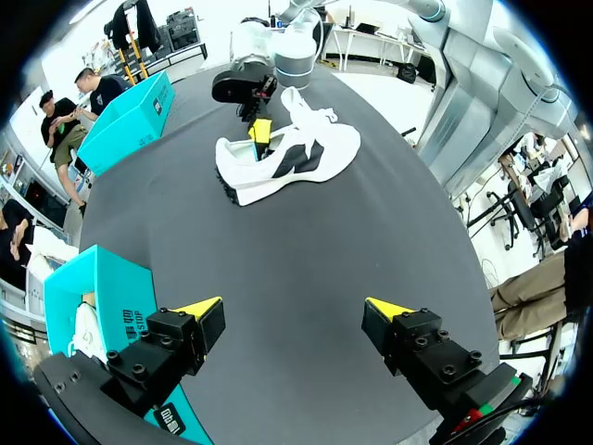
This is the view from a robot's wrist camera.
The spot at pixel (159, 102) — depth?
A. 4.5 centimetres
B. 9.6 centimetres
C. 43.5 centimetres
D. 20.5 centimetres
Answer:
C
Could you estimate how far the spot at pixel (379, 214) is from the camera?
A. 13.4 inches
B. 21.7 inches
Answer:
A
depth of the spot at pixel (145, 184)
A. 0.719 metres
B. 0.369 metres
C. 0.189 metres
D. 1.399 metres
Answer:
B
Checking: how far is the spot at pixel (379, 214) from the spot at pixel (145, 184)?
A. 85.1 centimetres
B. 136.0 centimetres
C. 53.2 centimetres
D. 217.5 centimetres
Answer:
C
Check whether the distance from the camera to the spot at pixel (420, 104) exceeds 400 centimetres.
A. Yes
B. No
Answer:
B
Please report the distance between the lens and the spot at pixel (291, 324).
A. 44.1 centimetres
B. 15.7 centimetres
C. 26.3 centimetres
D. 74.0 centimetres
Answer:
C
